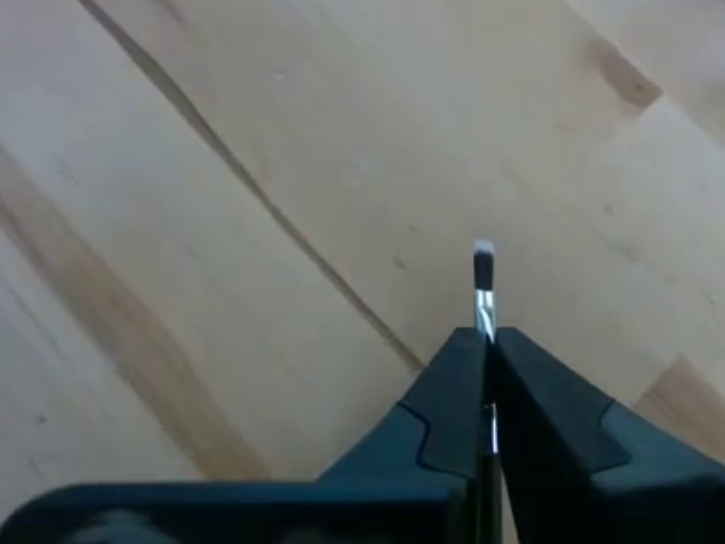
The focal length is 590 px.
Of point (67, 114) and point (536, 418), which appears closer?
point (536, 418)

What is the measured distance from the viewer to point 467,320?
0.396 ft

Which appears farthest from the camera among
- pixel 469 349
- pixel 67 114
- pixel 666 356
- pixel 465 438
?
pixel 67 114

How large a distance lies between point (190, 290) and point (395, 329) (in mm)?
43

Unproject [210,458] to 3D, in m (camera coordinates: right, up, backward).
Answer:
(-0.029, -0.036, -0.119)

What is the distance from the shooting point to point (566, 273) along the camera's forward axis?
0.397ft

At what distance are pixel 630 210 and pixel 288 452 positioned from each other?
8.8cm

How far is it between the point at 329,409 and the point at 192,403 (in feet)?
0.09

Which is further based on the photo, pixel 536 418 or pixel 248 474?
pixel 248 474

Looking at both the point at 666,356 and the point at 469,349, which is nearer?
the point at 469,349

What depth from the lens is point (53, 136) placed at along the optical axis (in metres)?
0.14

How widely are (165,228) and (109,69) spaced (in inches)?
1.59

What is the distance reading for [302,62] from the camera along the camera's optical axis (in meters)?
0.14

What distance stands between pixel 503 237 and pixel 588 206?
2.0 cm

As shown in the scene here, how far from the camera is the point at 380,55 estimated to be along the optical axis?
135 millimetres

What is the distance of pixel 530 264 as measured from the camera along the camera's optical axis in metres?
0.12

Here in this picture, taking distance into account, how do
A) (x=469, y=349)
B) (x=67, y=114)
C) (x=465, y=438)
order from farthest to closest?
(x=67, y=114) → (x=469, y=349) → (x=465, y=438)

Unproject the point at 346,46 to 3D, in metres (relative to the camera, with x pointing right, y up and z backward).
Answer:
(-0.003, 0.052, -0.136)

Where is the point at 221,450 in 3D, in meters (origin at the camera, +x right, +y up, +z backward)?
(-0.027, -0.035, -0.119)

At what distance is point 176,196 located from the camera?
131mm

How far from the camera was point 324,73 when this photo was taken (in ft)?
0.44

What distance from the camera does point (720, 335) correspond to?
0.379 ft
